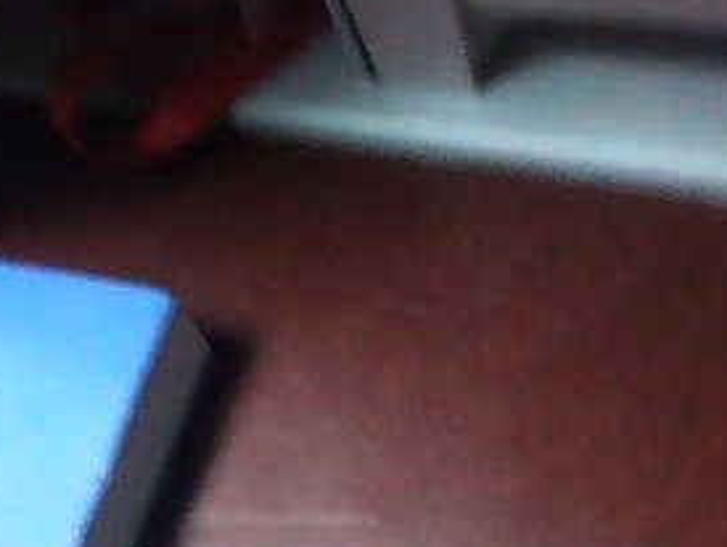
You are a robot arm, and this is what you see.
1. Is the distance from the camera to the point at (664, 397) smaller than the distance from the camera to the point at (252, 151)? Write 1 for yes and 0 for no.
1
2. How far off is the point at (479, 463) from whoever took this picture?
19.1 centimetres
3. how far away is the point at (511, 453) from the point at (252, 151)
8.0 centimetres
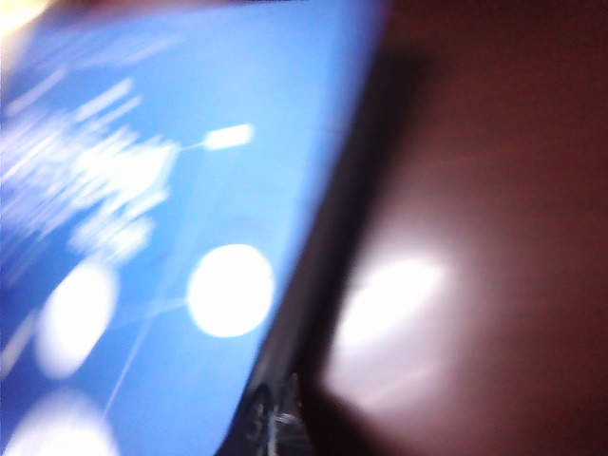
4. How far off is the point at (325, 99) from whoever took this picture?
10.6 centimetres
5. how far away is the point at (571, 106) from the point at (520, 390)
6.3 centimetres
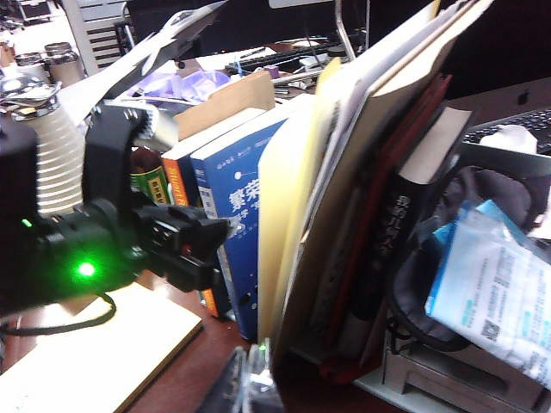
6. How far off is the point at (357, 357) from whoever took this picture?
40.9 centimetres
7. how far away is the point at (99, 307) from the point at (514, 212)
47.3 centimetres
